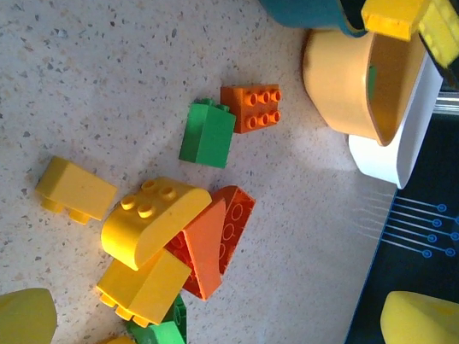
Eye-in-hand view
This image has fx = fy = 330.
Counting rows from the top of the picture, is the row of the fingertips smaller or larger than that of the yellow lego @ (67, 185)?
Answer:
larger
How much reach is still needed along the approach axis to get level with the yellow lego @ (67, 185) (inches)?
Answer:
2.6
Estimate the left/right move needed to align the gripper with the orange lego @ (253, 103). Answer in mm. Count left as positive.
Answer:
-24
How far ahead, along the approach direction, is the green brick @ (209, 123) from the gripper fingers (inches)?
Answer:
5.6
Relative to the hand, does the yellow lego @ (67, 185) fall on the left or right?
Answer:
left
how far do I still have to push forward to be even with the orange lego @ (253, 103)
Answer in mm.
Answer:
166
